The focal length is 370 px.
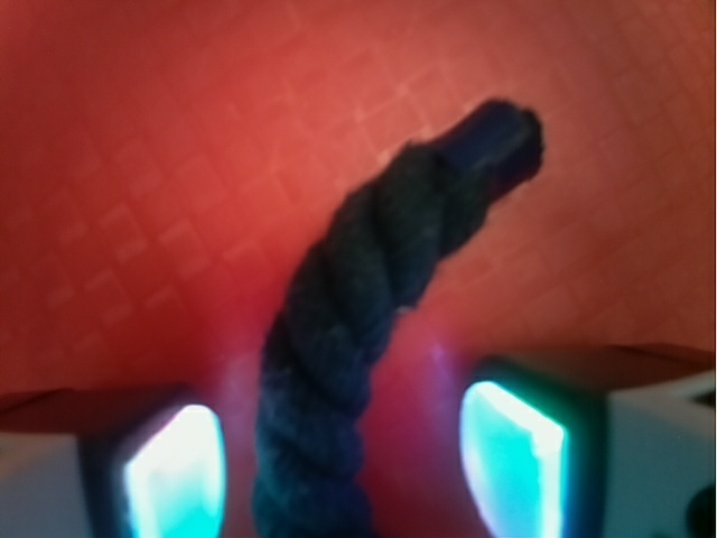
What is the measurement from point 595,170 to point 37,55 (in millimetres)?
108

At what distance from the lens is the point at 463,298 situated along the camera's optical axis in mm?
67

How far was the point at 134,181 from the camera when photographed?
2.56 inches

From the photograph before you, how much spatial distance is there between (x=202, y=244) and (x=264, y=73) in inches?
1.27

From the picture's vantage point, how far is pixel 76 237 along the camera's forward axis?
65mm

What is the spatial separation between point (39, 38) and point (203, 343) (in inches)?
2.66

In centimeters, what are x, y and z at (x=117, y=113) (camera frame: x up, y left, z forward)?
(2.9, 4.1, 6.4)

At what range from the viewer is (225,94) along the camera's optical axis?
0.06 meters

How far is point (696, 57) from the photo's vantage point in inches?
2.50

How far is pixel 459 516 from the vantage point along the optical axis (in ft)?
0.23

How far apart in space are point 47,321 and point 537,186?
0.309 feet

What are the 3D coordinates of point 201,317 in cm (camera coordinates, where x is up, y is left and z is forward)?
(-0.8, 2.5, 6.6)

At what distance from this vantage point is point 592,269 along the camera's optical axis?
6.6 cm

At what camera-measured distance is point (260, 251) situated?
0.215 feet
